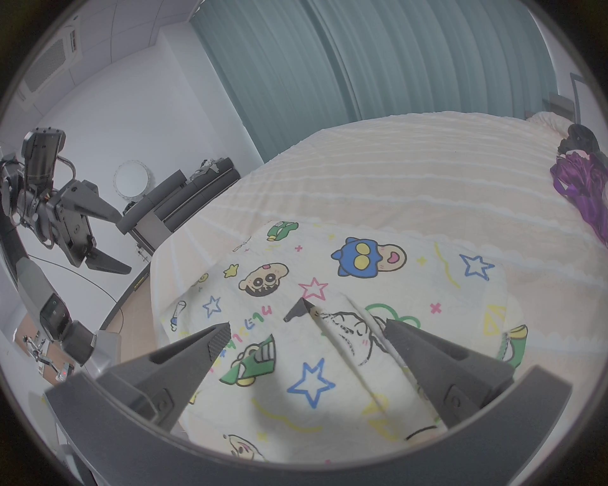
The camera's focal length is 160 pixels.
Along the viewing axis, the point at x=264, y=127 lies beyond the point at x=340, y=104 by 65 centimeters.
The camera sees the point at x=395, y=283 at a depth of 10 centimeters.
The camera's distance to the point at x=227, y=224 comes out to 40 centimeters.
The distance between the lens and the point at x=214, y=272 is 19 centimeters.
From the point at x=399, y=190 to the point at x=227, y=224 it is 39 centimeters.
